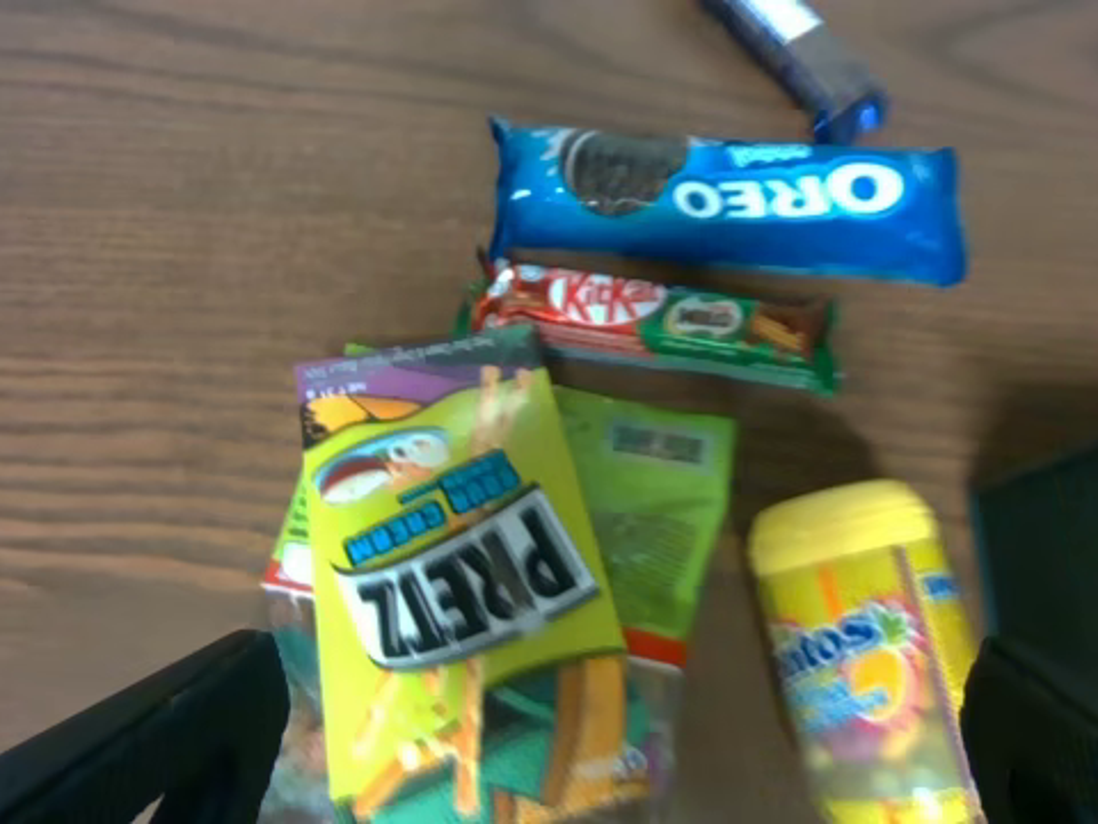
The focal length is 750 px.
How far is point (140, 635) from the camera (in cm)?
23.5
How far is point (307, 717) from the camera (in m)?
0.211
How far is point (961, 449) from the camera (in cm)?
28.2
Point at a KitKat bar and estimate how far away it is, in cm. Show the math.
Position in the image: (609, 319)
Opposite edges: (471, 295), (828, 347)
Size in pixels = sqrt((828 - 471)^2 + (347 - 295)^2) = 361 px
Real size: about 13.1 cm
Distance from the camera = focal length * real size / size in pixels = 750 * 13.1 / 361 = 27.2 cm
